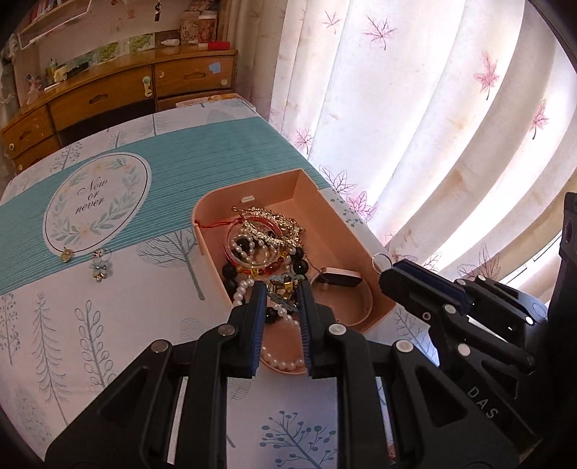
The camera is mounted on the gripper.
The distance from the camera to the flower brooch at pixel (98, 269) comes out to 0.175 meters.
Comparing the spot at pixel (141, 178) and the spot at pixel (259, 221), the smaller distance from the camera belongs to the spot at pixel (259, 221).
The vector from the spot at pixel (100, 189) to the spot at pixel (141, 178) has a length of 0.071 meters.
